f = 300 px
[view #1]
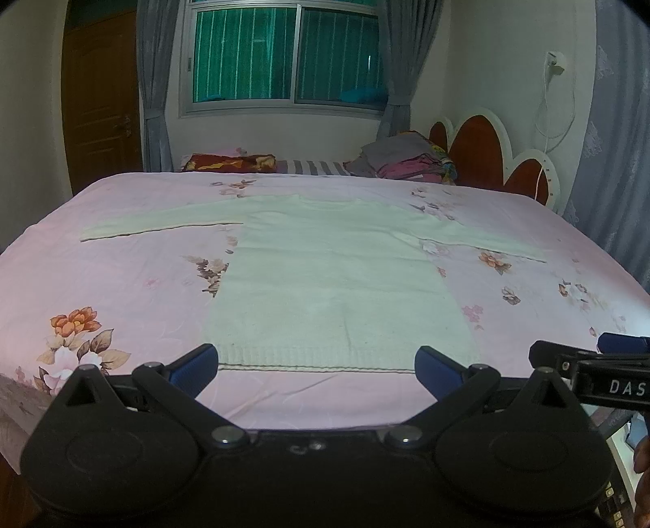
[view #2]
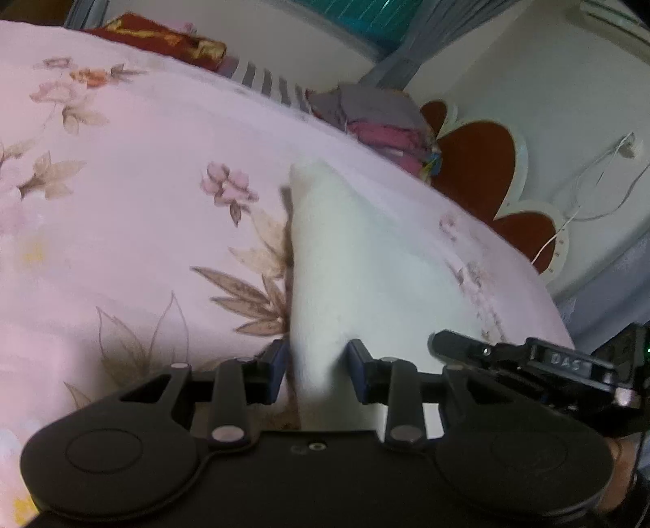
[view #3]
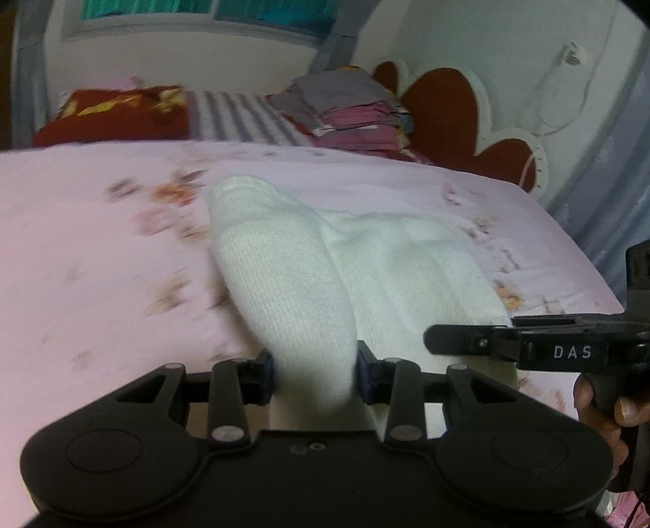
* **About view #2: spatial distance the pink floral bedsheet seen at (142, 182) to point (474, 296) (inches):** 17
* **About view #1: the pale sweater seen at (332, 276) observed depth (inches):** 19
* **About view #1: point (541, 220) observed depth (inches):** 34
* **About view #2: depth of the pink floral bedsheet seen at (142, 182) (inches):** 7
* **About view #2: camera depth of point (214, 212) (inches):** 8
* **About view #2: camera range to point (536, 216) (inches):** 39
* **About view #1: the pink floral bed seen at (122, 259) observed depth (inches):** 18
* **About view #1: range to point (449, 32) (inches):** 67
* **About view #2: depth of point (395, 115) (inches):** 51
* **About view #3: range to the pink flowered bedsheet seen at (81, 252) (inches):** 9
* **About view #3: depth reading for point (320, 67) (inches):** 62
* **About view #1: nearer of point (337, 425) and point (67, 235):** point (337, 425)
